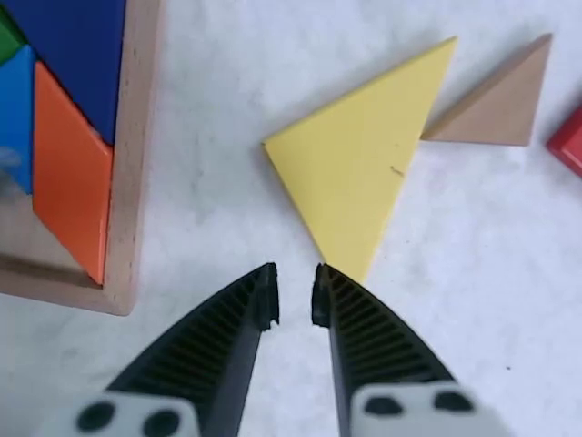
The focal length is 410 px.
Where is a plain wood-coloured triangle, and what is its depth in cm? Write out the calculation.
Pixel: (495, 104)
Edges: (481, 81), (530, 138)
Size in the image = √((530 − 481)² + (138 − 81)²) = 75 px
Real size ≈ 2.3 cm
Distance = focal length × real size / size in the image = 410 × 2.3 / 75 = 12.6 cm
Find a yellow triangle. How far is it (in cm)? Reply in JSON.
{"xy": [365, 172], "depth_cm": 13.5}
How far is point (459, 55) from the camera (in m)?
0.13
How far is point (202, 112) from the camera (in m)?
0.14
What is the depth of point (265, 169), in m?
0.14
